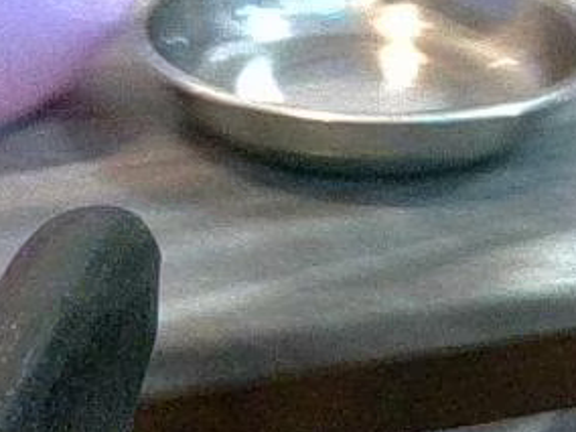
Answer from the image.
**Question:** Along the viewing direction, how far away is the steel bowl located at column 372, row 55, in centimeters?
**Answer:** The steel bowl located at column 372, row 55 sits about 31.4 centimeters away.

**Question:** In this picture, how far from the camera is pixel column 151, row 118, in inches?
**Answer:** The depth is 11.2 inches.

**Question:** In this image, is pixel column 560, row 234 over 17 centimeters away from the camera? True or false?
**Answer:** True

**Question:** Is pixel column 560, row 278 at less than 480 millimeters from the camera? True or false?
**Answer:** True

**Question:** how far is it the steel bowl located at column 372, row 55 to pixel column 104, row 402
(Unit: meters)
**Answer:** ~0.251 meters

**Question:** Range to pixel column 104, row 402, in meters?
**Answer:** It's roughly 0.081 meters from the lens.

